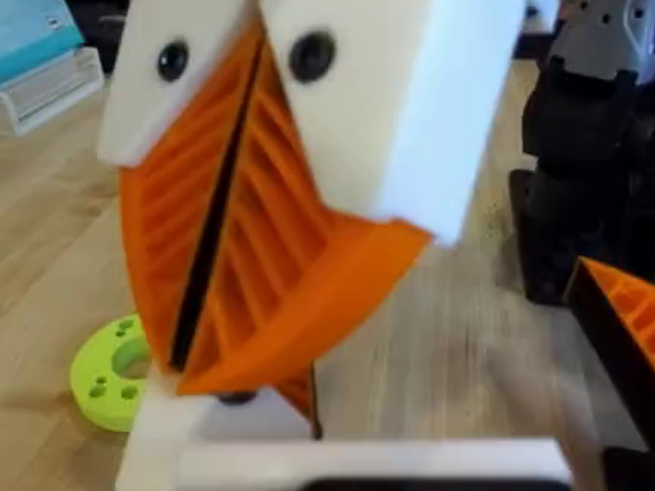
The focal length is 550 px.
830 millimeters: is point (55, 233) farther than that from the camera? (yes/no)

No

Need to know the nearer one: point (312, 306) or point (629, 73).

Point (312, 306)

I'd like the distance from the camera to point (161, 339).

Around 144 millimeters

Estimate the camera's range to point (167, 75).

Around 147 millimeters

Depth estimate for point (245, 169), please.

Around 131 millimeters

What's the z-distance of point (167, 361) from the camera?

Around 139 millimeters

